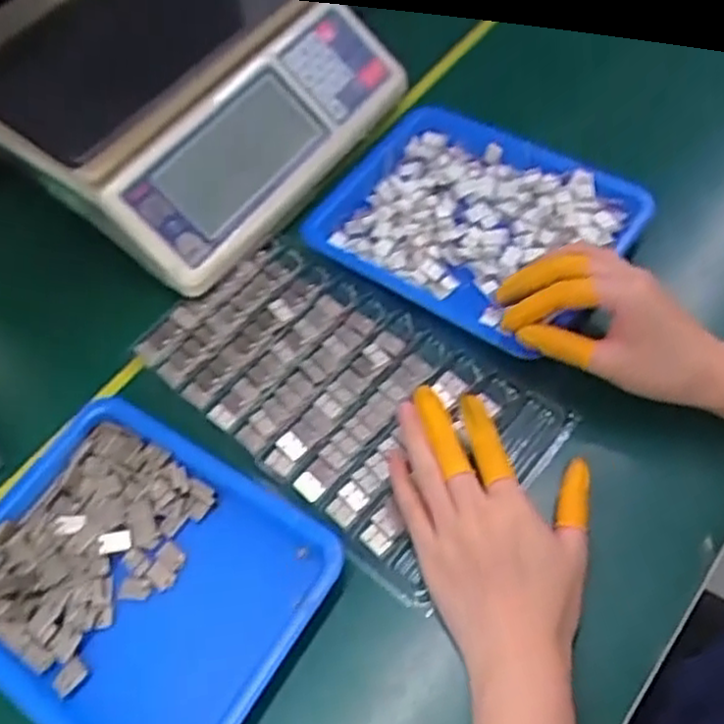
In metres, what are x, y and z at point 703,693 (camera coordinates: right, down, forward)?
(0.142, 0.137, 0.305)

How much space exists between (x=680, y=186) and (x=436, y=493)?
38.09 inches

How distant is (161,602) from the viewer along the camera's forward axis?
0.45 meters

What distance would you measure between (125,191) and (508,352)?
0.29 metres

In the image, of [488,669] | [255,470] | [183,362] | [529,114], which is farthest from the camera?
[529,114]

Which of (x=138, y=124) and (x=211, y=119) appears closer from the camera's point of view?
(x=138, y=124)

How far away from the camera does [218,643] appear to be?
0.44 meters

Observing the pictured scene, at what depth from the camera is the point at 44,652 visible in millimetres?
436

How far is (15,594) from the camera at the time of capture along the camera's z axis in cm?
45.3

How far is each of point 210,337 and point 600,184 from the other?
31.1 cm

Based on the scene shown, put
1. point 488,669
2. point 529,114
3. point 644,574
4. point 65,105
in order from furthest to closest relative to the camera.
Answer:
point 529,114, point 65,105, point 644,574, point 488,669

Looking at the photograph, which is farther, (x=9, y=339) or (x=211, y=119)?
(x=9, y=339)

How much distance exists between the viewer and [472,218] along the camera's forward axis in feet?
1.86

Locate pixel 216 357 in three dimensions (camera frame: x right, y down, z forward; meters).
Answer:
(-0.106, -0.003, 0.533)

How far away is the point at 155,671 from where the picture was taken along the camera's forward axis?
43.1 cm

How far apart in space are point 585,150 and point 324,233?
23.50 inches

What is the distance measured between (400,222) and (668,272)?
2.637 feet

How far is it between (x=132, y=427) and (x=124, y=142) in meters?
0.19

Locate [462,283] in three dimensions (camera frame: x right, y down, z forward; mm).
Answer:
(73, -57, 534)

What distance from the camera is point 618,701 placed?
1.311 feet

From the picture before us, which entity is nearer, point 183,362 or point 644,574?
point 644,574

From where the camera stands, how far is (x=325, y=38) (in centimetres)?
58.2

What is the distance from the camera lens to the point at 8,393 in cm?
69.6
